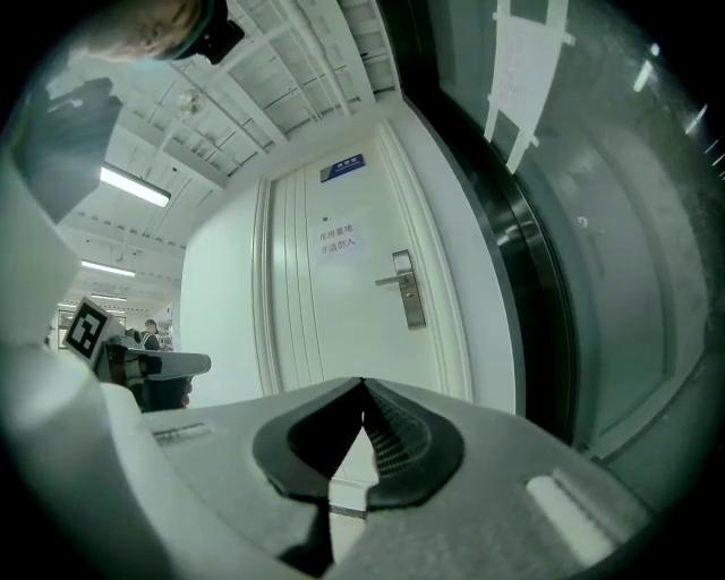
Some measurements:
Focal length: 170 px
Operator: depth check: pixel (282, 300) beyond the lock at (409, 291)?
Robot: Yes
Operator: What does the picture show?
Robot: A fisheye view past a gripper's jaws toward a closed white door with a metal handle and a paper sign.
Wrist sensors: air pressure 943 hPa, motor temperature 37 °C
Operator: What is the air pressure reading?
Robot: The air pressure reading is 943 hPa.
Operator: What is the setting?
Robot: An indoor office or workshop-like space
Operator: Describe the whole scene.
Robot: A gripper with dark, textured fingertips points toward a closed white door that has a blue plaque, a paper notice and a metal handle. To the right is a dark-framed glass panel with a sheet of paper taped to it. On the left, a second device with a black-and-white square marker is visible, with a person in the background under ceiling lights.
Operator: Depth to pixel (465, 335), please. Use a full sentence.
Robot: Relative to the camera, pixel (465, 335) sits at a depth of 56.1 cm.
